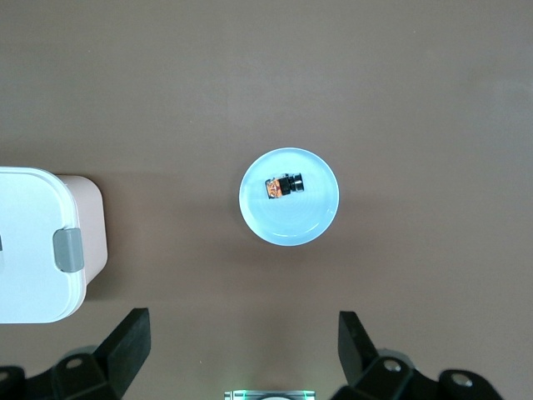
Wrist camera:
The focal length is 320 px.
Estimate the straight-line distance from the gripper tips to the grey latch at column 67, row 239.
1) 19.8 cm 2) 40.8 cm 3) 9.6 cm 4) 4.7 cm
Answer: 2)
